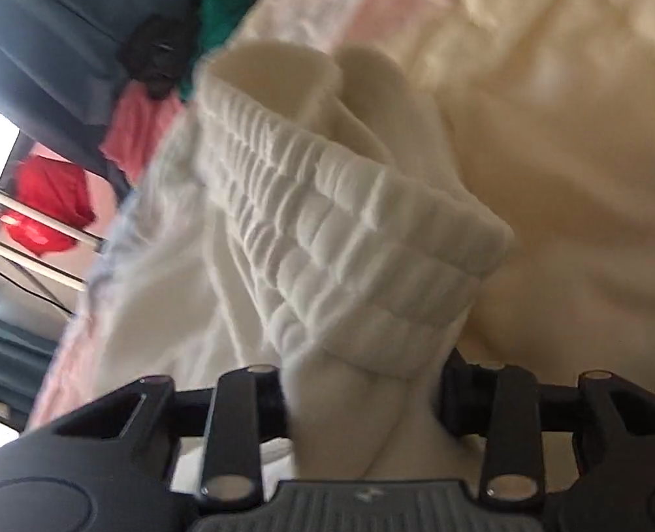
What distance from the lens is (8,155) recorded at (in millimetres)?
1422

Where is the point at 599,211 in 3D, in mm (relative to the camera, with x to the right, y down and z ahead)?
(103, -20, 165)

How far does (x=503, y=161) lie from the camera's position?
21.0cm

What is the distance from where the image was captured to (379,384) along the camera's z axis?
0.106 metres

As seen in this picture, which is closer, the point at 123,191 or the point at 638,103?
the point at 638,103

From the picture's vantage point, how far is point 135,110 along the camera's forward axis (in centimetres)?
129.2

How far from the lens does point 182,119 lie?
1.946ft

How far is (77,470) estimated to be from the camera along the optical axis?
0.059m

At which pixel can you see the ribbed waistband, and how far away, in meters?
[351,226], 0.105 meters

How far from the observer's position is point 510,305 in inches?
7.22

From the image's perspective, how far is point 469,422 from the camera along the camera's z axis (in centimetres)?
10.0

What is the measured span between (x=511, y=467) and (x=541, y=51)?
22.9cm

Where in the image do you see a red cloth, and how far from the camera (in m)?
[50, 207], 1.252 m

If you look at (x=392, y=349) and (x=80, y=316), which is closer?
(x=392, y=349)

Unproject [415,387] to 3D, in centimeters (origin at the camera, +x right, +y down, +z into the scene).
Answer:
(2.0, 2.8, 10.8)

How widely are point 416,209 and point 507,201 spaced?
0.405 ft

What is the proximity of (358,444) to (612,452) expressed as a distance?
0.057 m

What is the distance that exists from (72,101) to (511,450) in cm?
166.3

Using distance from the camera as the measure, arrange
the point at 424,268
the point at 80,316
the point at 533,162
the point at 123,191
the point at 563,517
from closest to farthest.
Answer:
1. the point at 563,517
2. the point at 424,268
3. the point at 533,162
4. the point at 80,316
5. the point at 123,191
